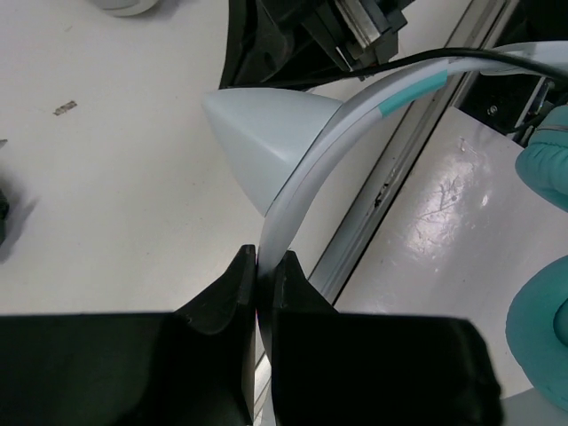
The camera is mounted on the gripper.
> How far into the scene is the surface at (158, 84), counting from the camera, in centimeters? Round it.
46
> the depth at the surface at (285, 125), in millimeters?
117
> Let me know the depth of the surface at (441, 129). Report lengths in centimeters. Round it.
44
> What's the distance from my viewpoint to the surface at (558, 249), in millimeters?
418
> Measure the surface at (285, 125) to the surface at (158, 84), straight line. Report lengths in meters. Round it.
0.41
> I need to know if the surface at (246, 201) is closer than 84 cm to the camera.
Yep
